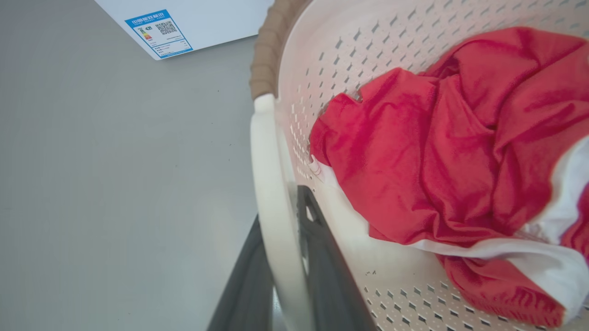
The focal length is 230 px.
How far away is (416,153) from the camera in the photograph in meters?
0.186

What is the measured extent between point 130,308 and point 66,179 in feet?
0.468

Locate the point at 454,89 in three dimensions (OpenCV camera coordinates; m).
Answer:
(0.122, -0.065, 0.167)

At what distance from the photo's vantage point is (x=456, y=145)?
0.562 feet

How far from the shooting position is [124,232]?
0.216 meters

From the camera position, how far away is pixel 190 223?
0.219 meters

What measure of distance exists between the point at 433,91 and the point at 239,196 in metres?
0.191

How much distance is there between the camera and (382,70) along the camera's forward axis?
0.568 ft

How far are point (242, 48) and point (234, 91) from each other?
46 mm

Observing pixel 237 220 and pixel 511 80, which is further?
pixel 237 220

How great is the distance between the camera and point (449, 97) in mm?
169

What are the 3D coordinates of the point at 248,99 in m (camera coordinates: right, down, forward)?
(-0.045, -0.076, 0.227)

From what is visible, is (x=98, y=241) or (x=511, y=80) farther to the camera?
(x=98, y=241)

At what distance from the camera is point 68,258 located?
21.6 centimetres

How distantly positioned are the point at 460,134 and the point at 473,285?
4.37 inches

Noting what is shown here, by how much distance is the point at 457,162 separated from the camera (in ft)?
0.563

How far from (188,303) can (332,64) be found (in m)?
0.246

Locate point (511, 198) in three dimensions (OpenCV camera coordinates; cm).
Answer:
(15.7, 1.7, 15.6)

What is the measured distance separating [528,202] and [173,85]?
310 millimetres

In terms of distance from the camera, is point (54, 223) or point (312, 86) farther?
point (54, 223)

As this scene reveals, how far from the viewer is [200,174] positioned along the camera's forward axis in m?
0.221
